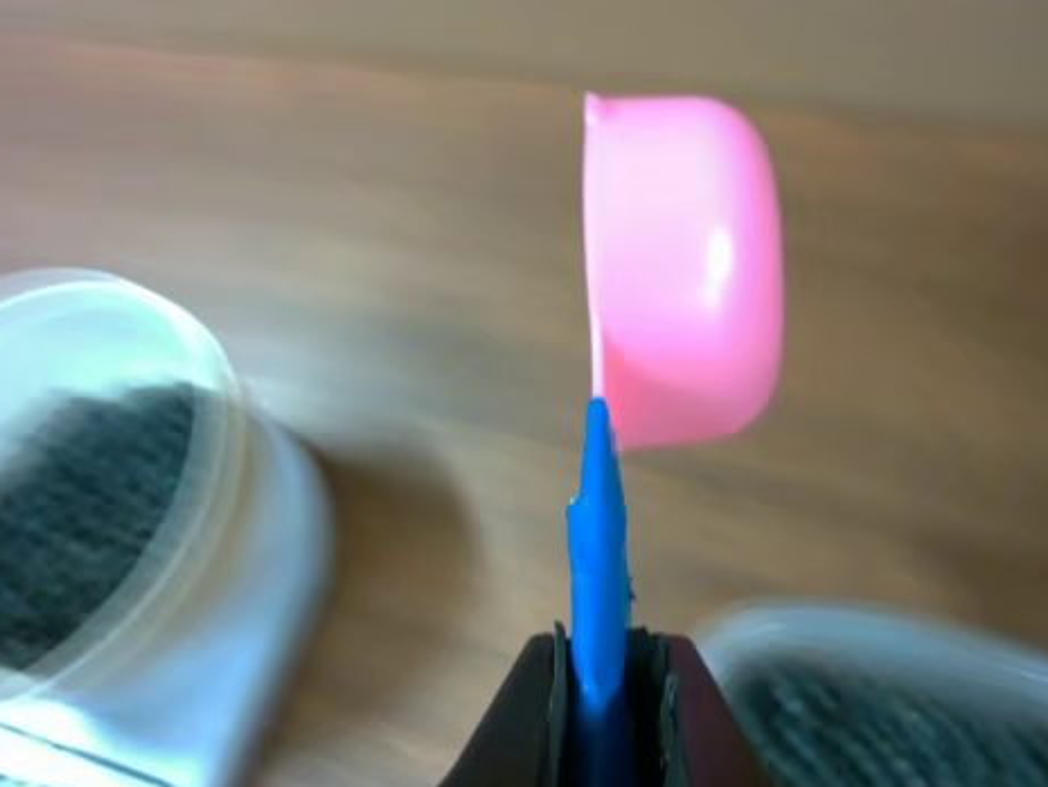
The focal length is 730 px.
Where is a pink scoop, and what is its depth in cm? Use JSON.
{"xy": [681, 206], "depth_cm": 12.7}
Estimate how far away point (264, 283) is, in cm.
42.0
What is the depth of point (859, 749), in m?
0.247
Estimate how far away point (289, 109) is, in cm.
48.0
